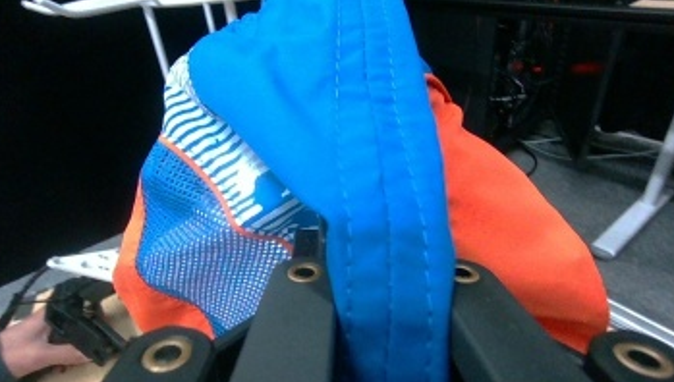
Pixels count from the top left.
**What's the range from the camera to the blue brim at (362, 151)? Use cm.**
About 7.8 cm from the camera.

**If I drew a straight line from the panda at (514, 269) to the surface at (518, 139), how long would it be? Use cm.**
I can't spot any panda.

